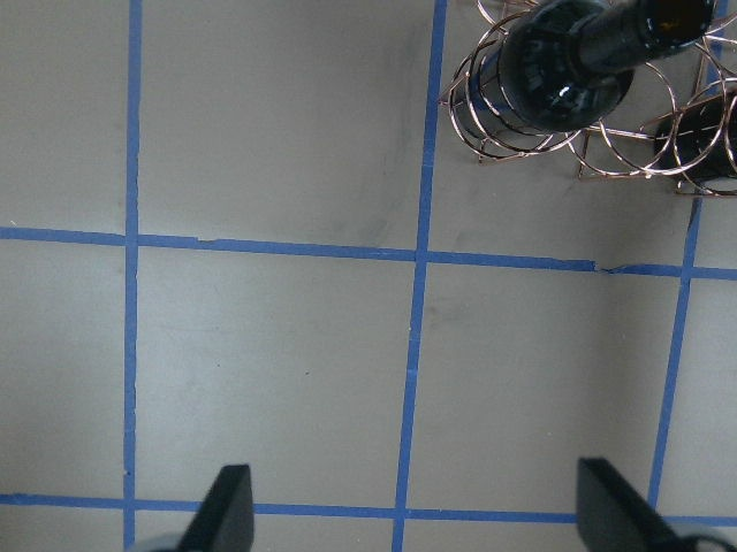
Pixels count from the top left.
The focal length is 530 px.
The axial distance from the jaws to the bottle seen at <561, 69> is 11 centimeters.
I need to move sideways to line up with the bottle seen at <561, 69>, and the move is 8 centimeters right.
The vertical component of the bottle seen at <561, 69>'s offset from the gripper axis, in the wrist image, is 15 centimeters up.
